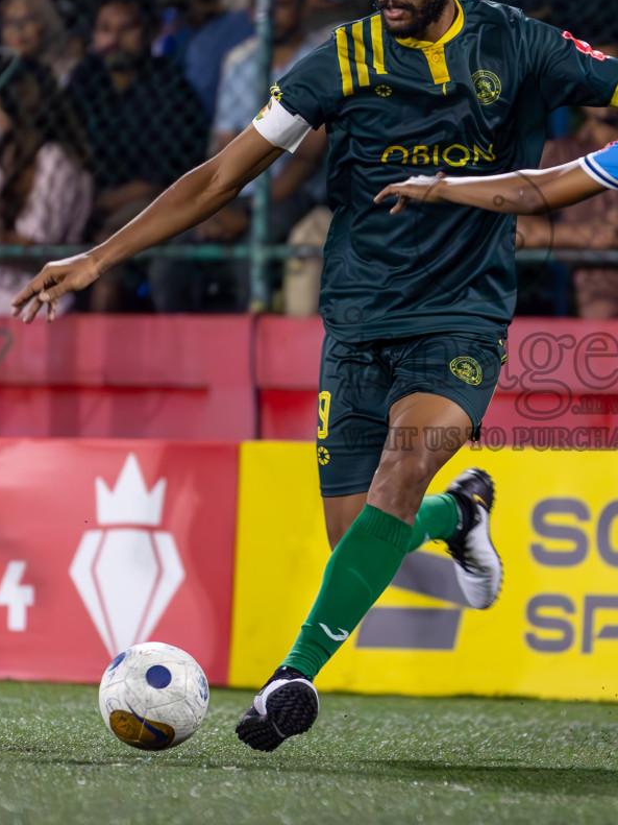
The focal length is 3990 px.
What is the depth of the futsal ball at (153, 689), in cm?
958.6
